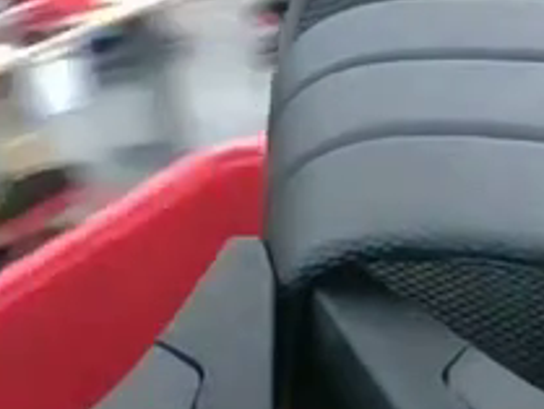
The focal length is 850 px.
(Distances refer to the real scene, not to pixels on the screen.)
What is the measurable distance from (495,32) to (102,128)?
12.339ft

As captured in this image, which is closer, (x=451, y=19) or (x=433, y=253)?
(x=433, y=253)

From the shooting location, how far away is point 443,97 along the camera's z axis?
0.382ft

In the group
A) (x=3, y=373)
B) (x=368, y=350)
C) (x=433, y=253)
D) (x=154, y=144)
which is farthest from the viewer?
(x=154, y=144)

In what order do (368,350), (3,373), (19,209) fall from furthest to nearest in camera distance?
(19,209), (3,373), (368,350)

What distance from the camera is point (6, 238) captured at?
2.679 meters

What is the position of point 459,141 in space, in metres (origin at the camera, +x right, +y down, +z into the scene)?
(0.023, -0.008, 0.108)

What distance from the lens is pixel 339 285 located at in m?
0.091

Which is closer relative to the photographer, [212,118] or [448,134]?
[448,134]

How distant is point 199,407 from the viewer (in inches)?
2.52

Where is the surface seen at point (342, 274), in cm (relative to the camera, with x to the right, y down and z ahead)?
(0.7, 0.7, 9.3)

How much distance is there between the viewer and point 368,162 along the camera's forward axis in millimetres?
104

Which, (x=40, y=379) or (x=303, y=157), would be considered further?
(x=40, y=379)

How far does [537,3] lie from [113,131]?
3.708 meters

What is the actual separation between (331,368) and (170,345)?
0.017m

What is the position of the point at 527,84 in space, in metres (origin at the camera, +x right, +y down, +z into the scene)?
(0.035, -0.017, 0.120)

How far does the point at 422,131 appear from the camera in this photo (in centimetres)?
10.9

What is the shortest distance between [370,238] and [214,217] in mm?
515

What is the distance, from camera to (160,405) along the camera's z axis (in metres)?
0.064

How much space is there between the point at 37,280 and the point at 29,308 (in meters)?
0.018

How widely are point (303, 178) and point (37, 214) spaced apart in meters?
2.718

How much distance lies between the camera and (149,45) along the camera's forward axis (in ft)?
10.979

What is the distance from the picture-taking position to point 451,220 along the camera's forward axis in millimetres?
97
